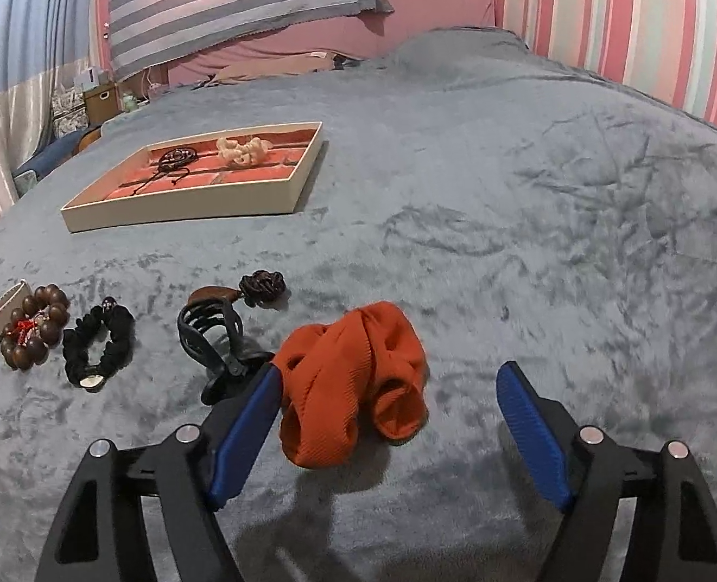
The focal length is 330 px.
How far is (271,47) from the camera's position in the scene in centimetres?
147.8

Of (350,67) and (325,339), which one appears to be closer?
(325,339)

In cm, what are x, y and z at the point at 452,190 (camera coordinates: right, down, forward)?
(9.4, -10.1, 31.9)

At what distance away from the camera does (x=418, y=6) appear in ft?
4.52

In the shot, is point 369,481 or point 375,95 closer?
point 369,481

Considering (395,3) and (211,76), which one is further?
(211,76)

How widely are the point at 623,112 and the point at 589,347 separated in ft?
1.27

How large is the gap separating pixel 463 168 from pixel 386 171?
0.09 meters

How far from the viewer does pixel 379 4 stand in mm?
1296

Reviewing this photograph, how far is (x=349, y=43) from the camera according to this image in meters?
1.50

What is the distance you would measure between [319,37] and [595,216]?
185.6 centimetres

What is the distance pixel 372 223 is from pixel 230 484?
0.781 feet

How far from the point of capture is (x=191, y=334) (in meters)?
0.15

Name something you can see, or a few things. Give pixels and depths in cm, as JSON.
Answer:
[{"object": "tray", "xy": [190, 203], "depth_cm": 29.7}, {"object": "orange scrunchie", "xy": [354, 385], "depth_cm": 11.9}]

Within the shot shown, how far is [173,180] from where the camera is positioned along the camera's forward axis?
385 mm

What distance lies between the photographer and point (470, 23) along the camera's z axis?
1415 mm

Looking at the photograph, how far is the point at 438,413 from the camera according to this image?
15.6cm

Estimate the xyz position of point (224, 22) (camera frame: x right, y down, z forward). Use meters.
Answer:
(-0.798, -1.488, 1.322)
